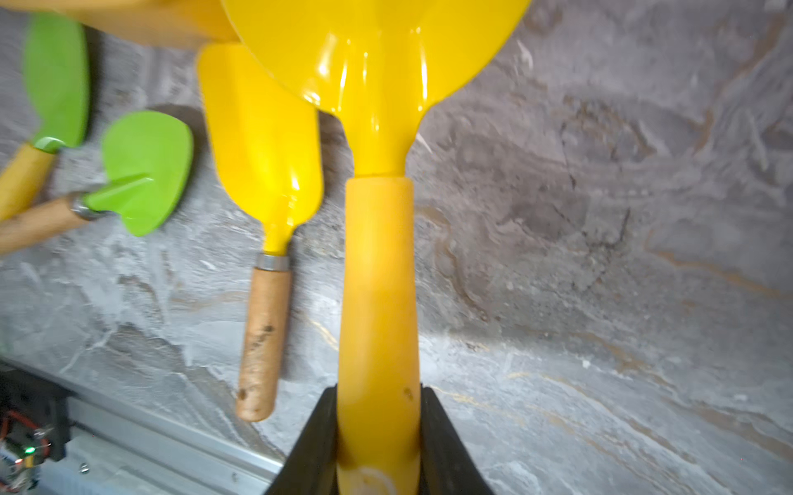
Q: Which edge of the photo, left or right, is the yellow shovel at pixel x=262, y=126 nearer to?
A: left
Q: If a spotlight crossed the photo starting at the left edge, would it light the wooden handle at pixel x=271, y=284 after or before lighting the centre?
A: before
